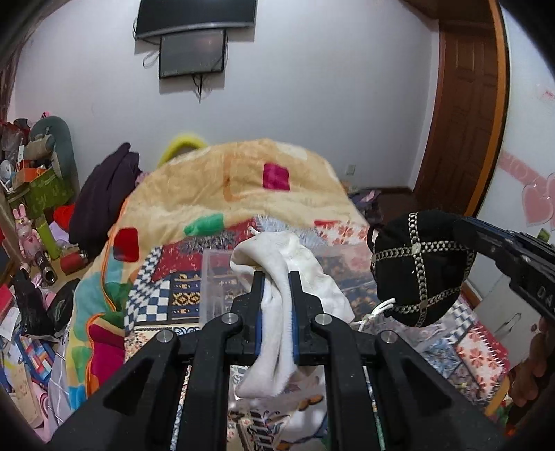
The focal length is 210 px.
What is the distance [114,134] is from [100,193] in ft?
2.902

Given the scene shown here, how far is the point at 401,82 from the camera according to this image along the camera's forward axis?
1322 millimetres

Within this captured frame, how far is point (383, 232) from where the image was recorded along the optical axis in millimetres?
174

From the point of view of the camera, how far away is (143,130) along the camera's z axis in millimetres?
1089

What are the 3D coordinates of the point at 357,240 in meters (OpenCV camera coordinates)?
(0.195, 0.041, 0.497)

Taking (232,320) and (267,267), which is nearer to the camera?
(232,320)

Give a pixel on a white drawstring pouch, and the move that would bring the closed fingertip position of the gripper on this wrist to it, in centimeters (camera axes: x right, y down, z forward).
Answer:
[277,273], offset (0.0, -0.8, -1.8)

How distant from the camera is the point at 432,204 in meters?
1.743

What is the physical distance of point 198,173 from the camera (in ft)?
1.915

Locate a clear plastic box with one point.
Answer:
(214, 277)

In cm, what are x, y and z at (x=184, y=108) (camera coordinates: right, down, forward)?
(-58.7, -72.7, 110.7)

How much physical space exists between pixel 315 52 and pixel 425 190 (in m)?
1.686

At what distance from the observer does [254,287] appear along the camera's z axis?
104 mm

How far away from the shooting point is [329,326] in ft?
0.238

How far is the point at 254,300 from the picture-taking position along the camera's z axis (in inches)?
3.70

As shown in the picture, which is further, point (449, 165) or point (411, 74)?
point (449, 165)

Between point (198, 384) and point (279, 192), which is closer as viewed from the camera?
point (198, 384)

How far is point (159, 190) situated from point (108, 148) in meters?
1.020

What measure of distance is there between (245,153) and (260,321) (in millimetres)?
614

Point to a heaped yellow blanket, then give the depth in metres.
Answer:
(214, 194), 0.575 metres
